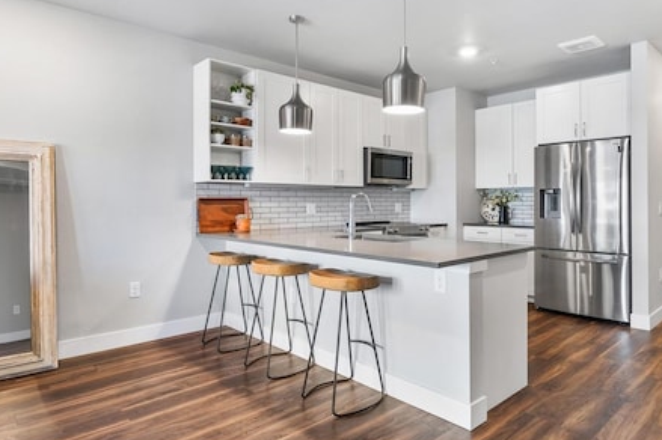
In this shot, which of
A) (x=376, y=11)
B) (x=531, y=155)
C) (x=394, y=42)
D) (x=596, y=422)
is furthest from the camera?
(x=531, y=155)

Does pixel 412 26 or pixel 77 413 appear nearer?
pixel 77 413

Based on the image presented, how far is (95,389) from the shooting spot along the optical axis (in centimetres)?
297

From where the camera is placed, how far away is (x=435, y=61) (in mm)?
4425

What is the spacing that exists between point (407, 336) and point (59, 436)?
5.92 feet

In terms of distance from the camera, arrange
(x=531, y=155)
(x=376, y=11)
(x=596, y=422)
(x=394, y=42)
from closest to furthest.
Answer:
(x=596, y=422) < (x=376, y=11) < (x=394, y=42) < (x=531, y=155)

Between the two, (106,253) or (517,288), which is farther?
(106,253)

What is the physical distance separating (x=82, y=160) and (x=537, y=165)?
4133mm

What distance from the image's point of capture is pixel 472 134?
5.67 meters

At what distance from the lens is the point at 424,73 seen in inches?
191

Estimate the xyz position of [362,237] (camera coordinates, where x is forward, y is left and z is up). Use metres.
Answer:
(3.59, -0.26, -0.13)

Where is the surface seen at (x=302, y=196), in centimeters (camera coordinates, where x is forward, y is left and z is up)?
(486, 29, 25)

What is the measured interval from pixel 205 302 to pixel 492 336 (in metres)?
2.63

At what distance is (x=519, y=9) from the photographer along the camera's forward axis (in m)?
3.17

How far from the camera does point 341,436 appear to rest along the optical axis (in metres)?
2.29

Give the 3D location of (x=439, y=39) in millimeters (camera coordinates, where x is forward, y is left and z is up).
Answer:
(3830, -934, 1544)

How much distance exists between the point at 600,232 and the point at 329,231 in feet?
8.40

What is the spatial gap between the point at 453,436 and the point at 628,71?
13.2ft

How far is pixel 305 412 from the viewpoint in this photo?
8.36ft

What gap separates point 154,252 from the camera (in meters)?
3.90

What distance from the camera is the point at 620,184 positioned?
398 centimetres

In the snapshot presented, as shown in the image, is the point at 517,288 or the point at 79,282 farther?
the point at 79,282

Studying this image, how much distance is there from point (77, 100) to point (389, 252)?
8.54 ft
